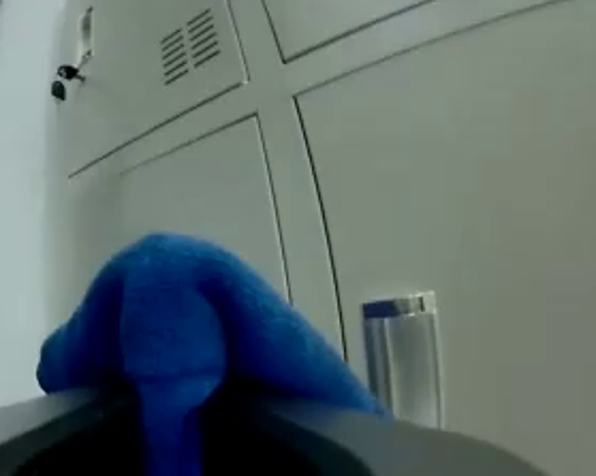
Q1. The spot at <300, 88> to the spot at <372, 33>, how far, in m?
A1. 0.064 m.

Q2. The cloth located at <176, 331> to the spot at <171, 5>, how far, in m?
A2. 0.349 m.

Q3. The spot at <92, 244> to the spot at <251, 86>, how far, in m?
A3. 0.225 m.

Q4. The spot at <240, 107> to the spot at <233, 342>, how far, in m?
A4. 0.201 m.

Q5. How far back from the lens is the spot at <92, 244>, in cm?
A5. 28.8 cm.

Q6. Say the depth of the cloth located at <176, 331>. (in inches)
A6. 3.3 in.

